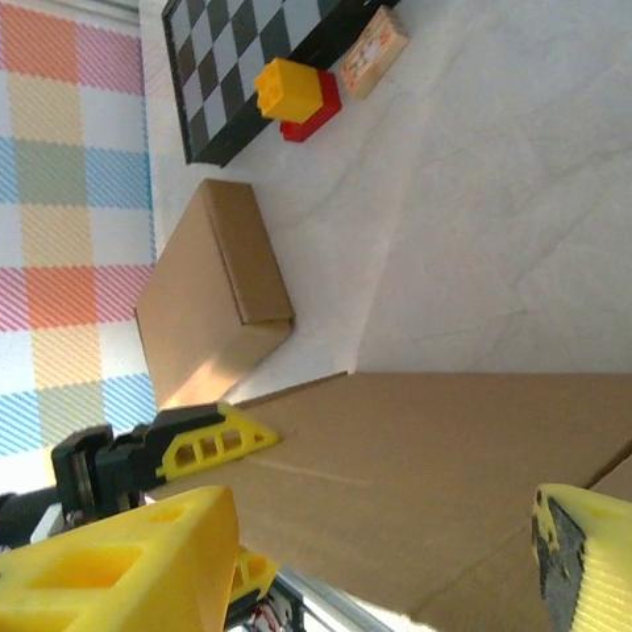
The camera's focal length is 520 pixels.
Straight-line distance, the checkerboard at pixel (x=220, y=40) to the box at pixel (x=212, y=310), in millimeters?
about 257 millimeters
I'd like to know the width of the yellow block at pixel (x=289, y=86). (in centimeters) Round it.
about 5 centimeters
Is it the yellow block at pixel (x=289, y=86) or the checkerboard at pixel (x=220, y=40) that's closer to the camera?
the yellow block
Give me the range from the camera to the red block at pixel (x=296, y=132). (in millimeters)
about 452 millimeters
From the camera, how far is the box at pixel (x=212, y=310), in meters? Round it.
about 0.51 meters
